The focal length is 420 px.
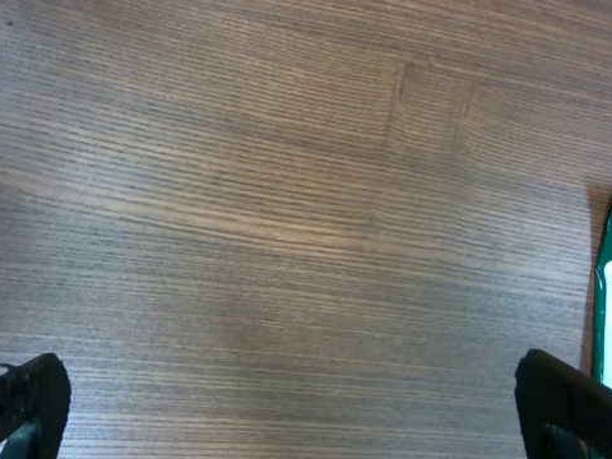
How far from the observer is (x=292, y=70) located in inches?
7.58

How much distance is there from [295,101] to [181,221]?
0.076 meters

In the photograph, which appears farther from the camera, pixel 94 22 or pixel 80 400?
pixel 94 22

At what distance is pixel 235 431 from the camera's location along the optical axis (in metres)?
0.200

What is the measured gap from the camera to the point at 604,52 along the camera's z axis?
221mm

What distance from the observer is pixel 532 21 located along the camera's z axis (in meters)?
0.212

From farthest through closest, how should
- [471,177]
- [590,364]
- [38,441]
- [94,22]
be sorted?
[590,364]
[471,177]
[94,22]
[38,441]

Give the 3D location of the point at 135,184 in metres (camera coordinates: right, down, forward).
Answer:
(-0.076, -0.020, 0.184)

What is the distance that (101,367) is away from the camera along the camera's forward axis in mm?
187

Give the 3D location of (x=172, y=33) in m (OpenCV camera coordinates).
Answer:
(-0.059, -0.087, 0.182)

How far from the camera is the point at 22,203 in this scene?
17.6cm

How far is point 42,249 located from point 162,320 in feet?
0.198

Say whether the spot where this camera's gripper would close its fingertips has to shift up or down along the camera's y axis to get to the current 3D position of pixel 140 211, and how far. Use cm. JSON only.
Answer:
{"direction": "up", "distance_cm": 4.2}

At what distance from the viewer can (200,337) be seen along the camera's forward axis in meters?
0.194

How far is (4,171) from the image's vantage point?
0.174 meters

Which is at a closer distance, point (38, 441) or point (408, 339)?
point (38, 441)

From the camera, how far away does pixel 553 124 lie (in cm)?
21.8

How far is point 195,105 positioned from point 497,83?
0.151 metres

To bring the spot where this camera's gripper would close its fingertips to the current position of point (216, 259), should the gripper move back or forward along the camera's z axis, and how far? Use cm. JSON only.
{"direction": "forward", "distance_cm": 9.7}

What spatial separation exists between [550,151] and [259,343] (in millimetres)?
181

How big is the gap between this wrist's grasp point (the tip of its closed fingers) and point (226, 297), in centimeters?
10.6

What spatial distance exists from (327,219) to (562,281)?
0.137 metres

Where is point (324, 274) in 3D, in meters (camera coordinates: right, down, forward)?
(0.009, 0.022, 0.202)

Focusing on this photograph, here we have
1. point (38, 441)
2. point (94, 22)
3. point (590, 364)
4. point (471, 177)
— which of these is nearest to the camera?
point (38, 441)

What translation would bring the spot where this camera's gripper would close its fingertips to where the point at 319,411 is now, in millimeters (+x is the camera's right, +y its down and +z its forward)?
(9, 57, 112)

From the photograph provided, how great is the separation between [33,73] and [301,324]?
0.163m

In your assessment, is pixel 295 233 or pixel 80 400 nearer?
pixel 80 400
